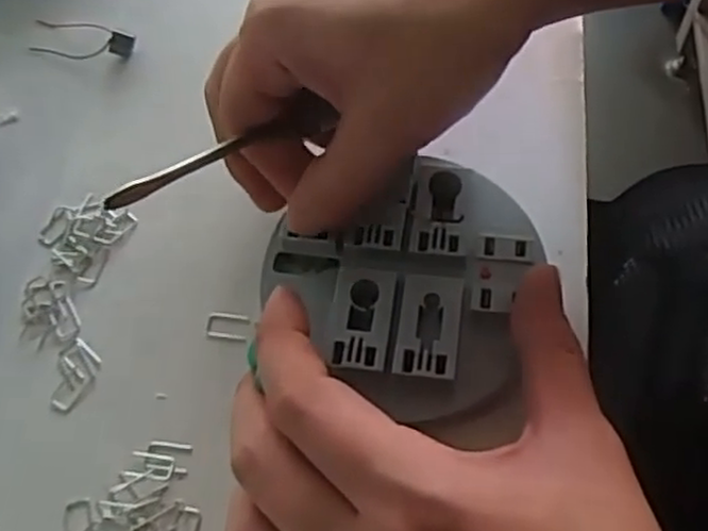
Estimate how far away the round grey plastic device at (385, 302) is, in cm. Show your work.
Opposite edges: (435, 157), (437, 438)
Physical span ≈ 10.2 cm
Span in pixels = √((437 - 435)² + (438 - 157)²) = 281 px
Focal length ≈ 780 px
Depth = focal length · physical span / span in pixels = 780 · 10.2 / 281 = 28.3 cm
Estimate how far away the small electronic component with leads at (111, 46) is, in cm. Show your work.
Opposite edges: (28, 48), (132, 52)
Physical span ≈ 4.8 cm
Span in pixels = √((132 - 28)² + (52 - 48)²) = 104 px
Depth = focal length · physical span / span in pixels = 780 · 4.8 / 104 = 36.0 cm
